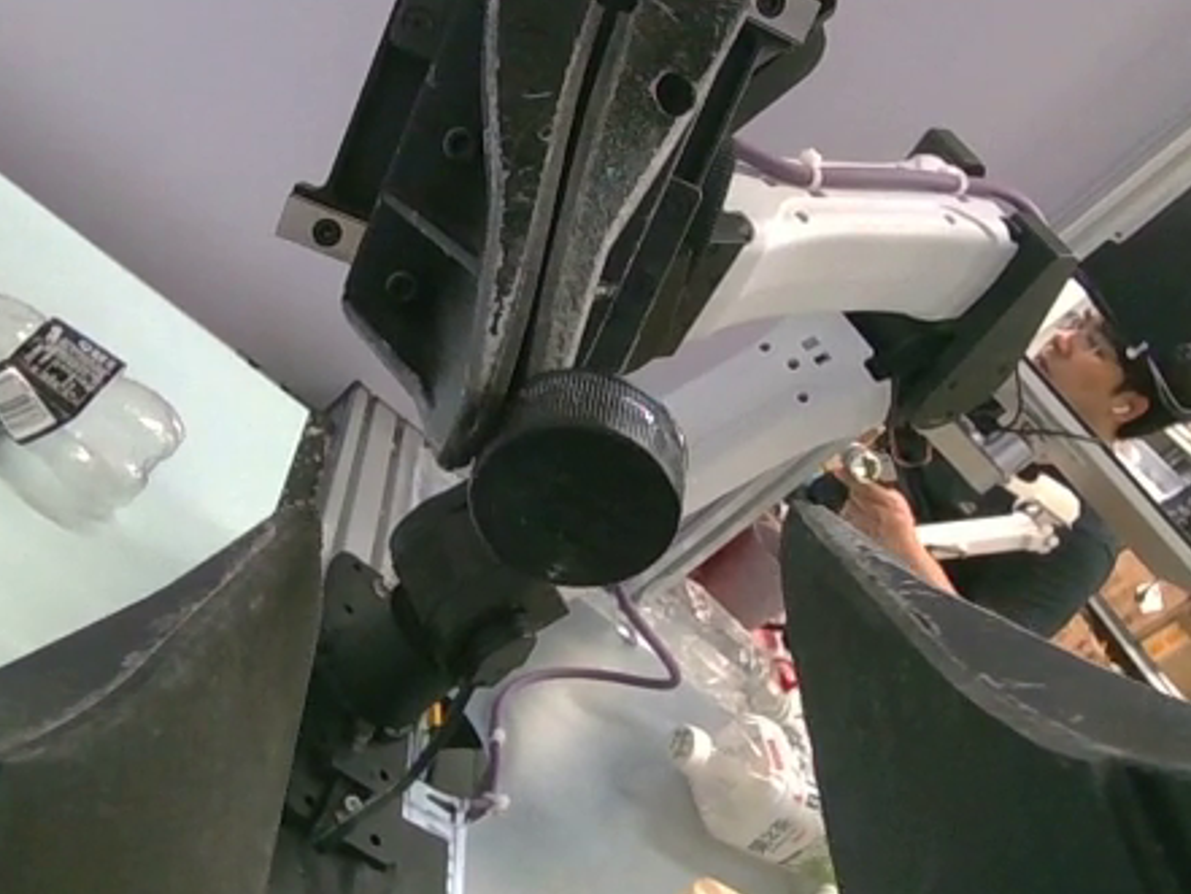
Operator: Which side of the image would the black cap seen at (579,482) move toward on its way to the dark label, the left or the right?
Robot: left
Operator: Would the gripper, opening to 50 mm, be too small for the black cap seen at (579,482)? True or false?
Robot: false
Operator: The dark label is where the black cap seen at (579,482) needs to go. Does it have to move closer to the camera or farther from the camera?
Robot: farther
